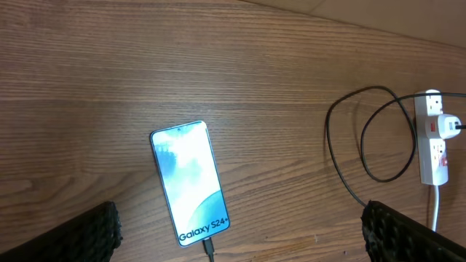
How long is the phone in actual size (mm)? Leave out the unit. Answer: 155
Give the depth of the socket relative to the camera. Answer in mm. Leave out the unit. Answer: 502
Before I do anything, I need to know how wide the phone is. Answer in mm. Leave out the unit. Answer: 74
